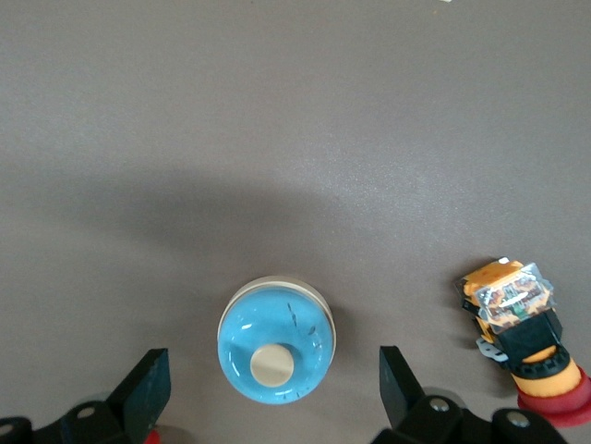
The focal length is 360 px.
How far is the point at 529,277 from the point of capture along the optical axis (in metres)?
0.169

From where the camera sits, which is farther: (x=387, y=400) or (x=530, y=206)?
(x=530, y=206)

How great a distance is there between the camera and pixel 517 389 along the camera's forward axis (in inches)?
7.25

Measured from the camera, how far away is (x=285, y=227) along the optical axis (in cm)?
19.8

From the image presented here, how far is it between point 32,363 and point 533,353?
0.271 meters

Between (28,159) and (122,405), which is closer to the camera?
(122,405)

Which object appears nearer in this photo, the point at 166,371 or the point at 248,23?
the point at 166,371

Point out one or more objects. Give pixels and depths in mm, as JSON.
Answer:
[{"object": "blue bell", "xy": [275, 339], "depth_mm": 165}]

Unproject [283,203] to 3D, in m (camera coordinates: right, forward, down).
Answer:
(-0.008, 0.197, -0.011)

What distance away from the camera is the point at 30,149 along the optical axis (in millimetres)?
199

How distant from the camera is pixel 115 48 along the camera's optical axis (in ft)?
0.637

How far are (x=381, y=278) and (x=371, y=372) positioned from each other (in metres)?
0.054

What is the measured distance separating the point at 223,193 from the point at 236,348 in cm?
8.2

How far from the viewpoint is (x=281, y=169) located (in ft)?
0.642

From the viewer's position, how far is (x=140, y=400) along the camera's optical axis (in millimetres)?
122

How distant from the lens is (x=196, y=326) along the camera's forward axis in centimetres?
20.3

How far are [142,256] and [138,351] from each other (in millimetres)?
55

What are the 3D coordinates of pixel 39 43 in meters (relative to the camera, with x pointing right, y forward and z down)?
(-0.142, 0.195, -0.099)
